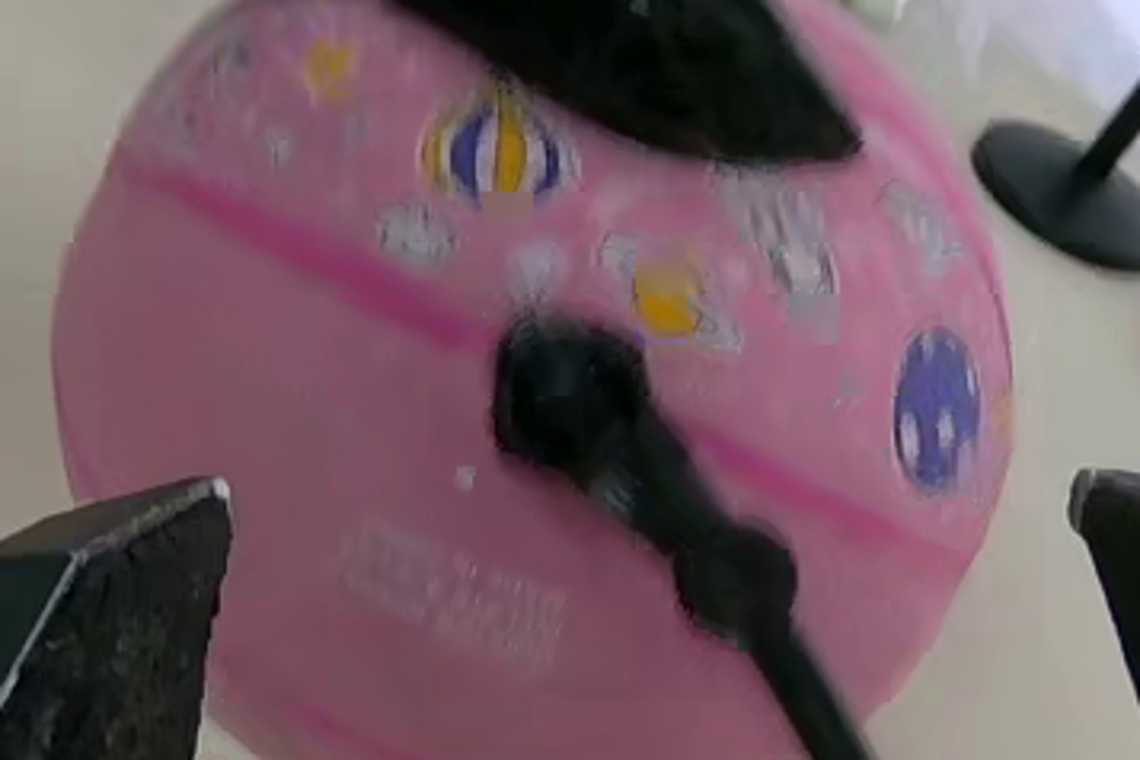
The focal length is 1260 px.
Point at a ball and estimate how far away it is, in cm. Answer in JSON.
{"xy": [330, 209], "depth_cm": 19.0}
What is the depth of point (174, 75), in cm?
20.7
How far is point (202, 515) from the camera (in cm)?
9.6
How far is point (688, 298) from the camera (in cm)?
19.2
